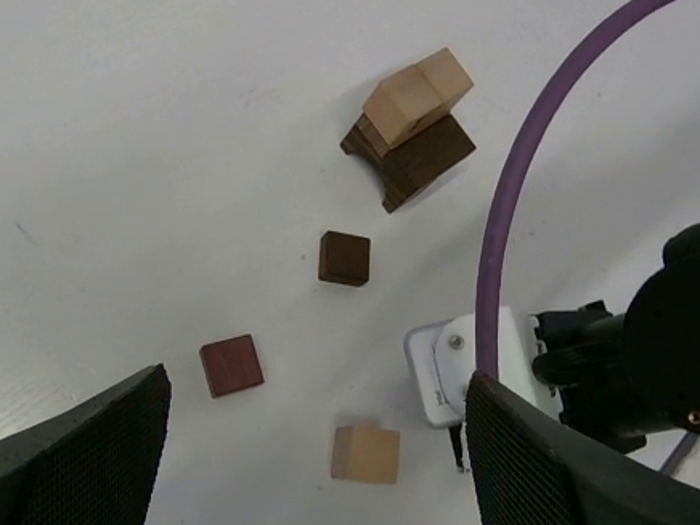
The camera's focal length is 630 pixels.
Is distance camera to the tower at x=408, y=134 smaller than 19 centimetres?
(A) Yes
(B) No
B
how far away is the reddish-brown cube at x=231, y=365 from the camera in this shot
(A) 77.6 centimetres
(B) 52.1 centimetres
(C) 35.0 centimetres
C
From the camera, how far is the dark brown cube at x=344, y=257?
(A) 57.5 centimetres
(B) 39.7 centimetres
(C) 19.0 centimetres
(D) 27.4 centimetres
B
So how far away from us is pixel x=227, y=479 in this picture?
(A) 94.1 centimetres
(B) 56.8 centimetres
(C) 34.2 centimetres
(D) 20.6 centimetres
C
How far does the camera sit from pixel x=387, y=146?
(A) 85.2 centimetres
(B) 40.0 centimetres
B
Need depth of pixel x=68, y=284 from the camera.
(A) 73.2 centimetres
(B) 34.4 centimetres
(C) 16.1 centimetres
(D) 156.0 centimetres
B
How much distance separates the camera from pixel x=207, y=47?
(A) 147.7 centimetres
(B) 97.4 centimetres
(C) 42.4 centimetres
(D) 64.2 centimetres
C
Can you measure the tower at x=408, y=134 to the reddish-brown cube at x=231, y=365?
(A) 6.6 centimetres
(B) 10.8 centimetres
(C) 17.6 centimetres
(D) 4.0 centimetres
C
